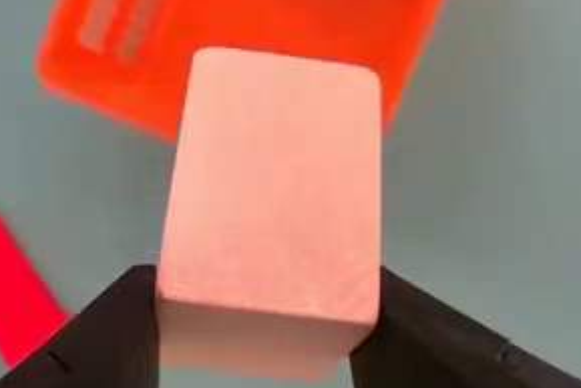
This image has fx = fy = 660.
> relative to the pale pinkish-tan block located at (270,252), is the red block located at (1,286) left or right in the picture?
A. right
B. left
B.
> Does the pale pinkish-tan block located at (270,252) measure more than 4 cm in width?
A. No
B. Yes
A.
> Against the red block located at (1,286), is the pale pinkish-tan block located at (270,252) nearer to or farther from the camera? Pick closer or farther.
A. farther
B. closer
B.
